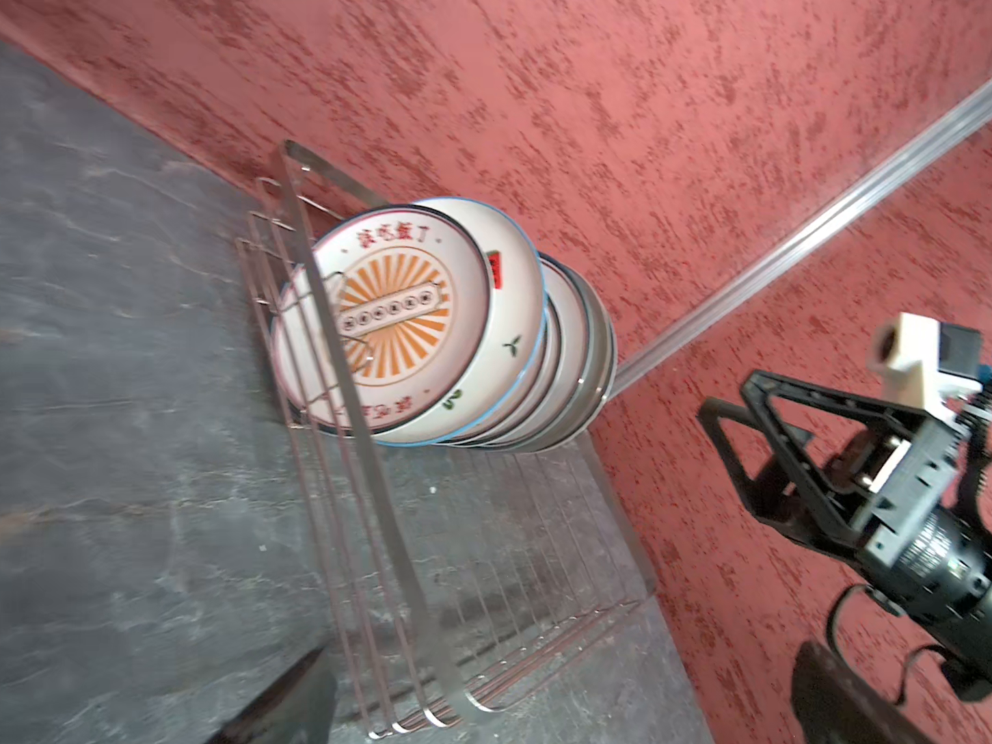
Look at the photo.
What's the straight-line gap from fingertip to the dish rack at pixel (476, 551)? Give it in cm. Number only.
37.8

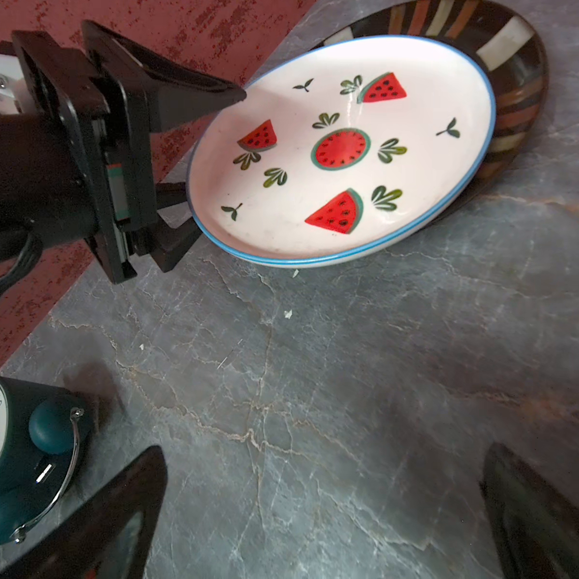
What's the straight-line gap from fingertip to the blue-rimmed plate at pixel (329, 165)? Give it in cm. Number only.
18.3

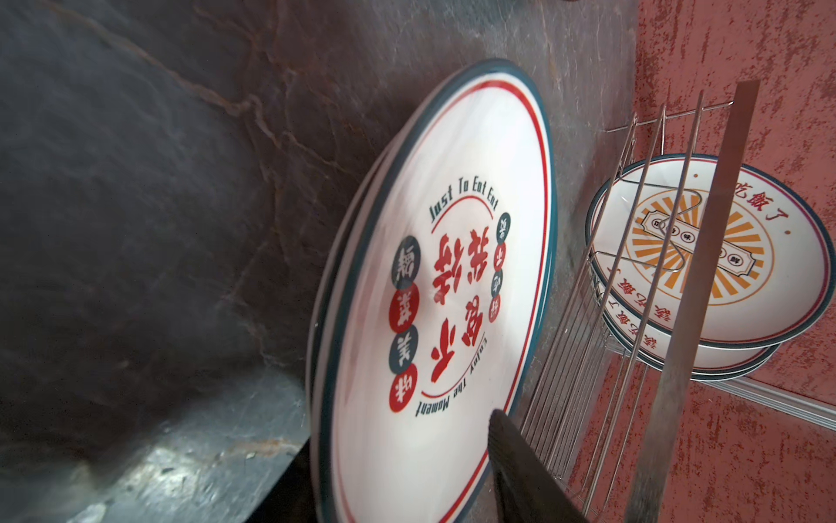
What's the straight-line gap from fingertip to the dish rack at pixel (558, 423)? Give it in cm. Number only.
40.4

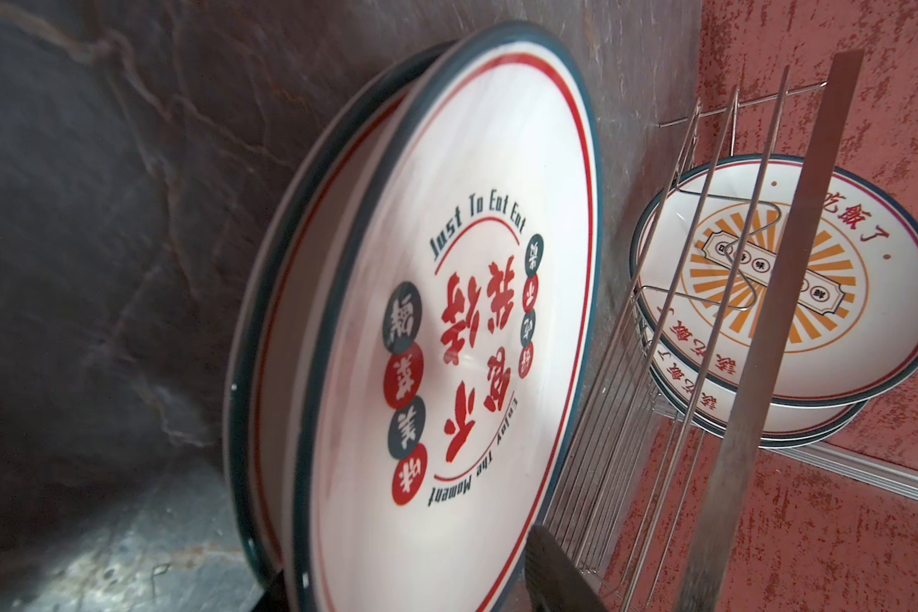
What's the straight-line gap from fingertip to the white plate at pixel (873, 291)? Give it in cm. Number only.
35.1

